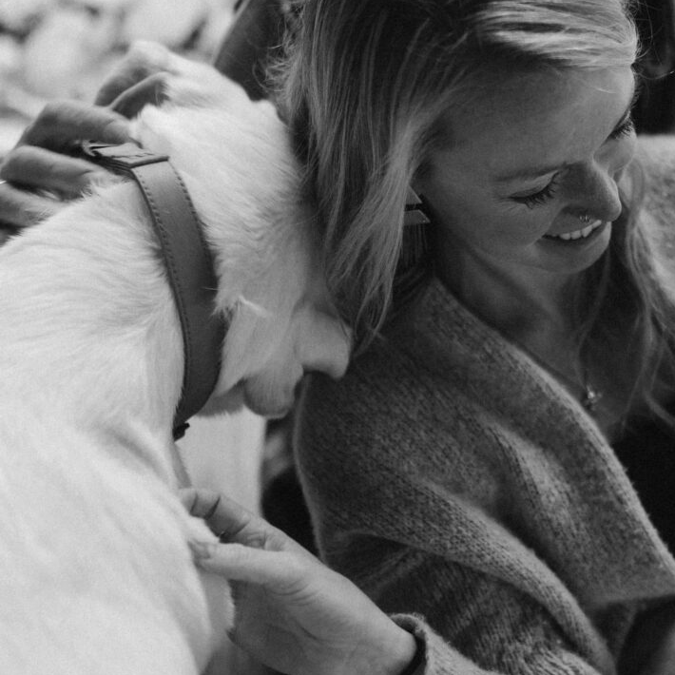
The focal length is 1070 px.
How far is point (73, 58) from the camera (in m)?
1.534
